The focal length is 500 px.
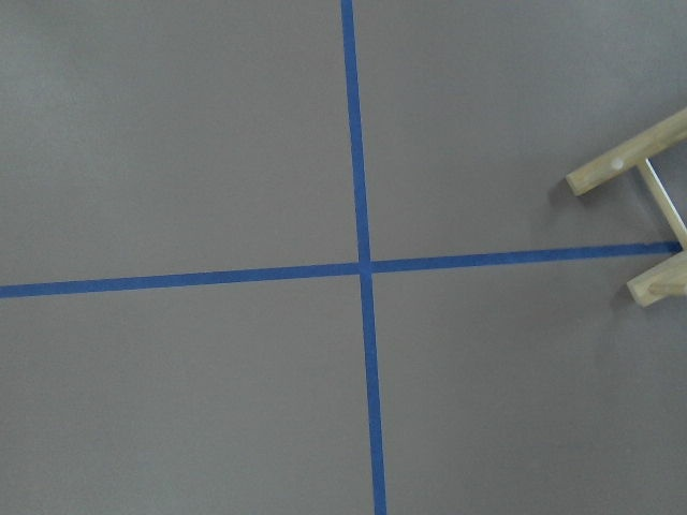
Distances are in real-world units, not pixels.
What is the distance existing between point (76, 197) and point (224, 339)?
173 mm

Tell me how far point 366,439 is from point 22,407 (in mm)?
283

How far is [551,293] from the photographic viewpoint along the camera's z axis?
0.413 meters

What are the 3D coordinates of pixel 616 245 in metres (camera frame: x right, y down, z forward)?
(0.227, -0.013, 0.416)

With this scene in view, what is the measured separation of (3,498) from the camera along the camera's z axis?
402 millimetres

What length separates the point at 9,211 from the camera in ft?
1.370

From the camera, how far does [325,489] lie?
0.402 metres

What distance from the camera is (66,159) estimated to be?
42.1 cm

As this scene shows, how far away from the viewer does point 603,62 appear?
42.7cm

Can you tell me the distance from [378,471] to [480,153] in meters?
0.275

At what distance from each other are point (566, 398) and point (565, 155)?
20.3 centimetres

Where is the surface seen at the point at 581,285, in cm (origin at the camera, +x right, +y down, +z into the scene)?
(19.7, 2.1, 41.4)

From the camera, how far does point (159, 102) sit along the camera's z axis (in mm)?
424

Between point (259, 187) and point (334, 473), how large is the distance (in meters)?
0.243

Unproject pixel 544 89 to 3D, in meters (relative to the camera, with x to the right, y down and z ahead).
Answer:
(0.171, -0.146, 0.425)

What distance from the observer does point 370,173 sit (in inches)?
16.55

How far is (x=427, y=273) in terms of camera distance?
41.5 centimetres

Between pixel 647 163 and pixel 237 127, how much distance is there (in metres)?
0.341
